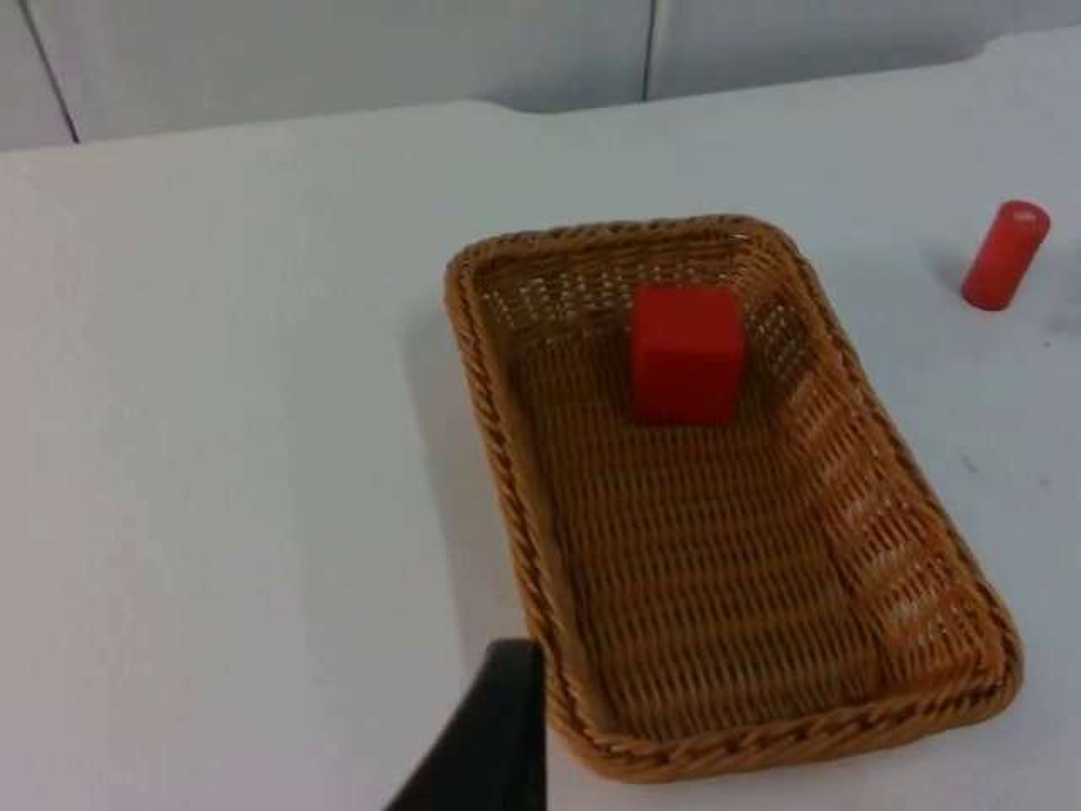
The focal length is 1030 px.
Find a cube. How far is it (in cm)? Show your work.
Location: (686, 353)
Edges: (688, 284), (688, 424)
Span in pixels = 424 - 284 = 140 px
Physical span ≈ 7.0 cm
Distance from the camera = focal length * physical span / span in pixels = 1030 * 7.0 / 140 = 51.5 cm
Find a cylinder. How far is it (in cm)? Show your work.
Location: (1004, 255)
Edges: (980, 308), (1032, 203)
Span in pixels = sqrt((1032 - 980)^2 + (308 - 203)^2) = 117 px
Physical span ≈ 6.5 cm
Distance from the camera = focal length * physical span / span in pixels = 1030 * 6.5 / 117 = 57.2 cm
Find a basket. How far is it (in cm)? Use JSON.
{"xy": [477, 387], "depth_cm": 47.1}
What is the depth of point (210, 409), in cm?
54.2
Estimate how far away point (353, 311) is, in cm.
59.5
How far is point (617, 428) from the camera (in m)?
0.524
